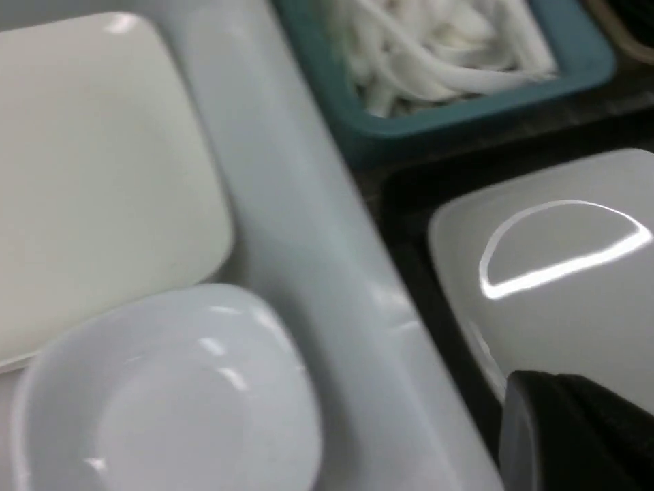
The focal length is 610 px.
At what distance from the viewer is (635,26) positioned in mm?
617

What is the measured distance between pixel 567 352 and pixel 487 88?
191 mm

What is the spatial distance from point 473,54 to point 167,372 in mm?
294

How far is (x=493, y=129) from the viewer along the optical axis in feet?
1.64

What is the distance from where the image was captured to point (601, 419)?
3.75 inches

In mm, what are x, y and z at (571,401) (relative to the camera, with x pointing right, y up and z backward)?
(40, -25, -100)

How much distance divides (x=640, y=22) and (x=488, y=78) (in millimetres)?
296

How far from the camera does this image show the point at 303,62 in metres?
0.42

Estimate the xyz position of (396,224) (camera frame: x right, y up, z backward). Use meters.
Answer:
(0.051, 0.016, -0.449)

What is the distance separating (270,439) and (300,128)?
0.15m

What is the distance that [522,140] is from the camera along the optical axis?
0.52 meters

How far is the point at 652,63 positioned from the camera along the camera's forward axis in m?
0.48

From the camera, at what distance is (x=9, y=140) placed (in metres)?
0.40

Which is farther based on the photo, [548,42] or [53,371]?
[548,42]

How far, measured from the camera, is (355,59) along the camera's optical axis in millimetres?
463

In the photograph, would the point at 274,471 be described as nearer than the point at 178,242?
Yes

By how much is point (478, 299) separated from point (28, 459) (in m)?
0.29

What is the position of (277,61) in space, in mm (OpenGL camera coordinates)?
(-26, 97, -327)

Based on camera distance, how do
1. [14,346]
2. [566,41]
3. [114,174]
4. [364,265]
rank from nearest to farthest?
[364,265], [14,346], [114,174], [566,41]

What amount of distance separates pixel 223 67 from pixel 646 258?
34.7cm

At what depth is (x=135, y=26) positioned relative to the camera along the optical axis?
445mm

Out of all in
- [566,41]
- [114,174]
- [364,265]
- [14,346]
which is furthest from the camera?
[566,41]

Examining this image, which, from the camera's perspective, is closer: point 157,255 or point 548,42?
point 157,255
